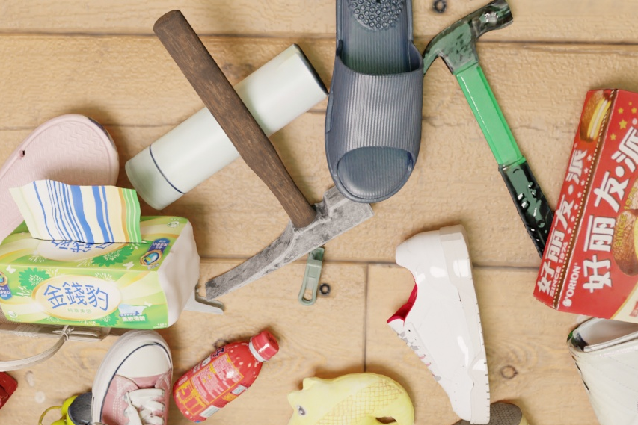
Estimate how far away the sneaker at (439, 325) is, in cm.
79.4
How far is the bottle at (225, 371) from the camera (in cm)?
83.1
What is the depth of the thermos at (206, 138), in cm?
74.2
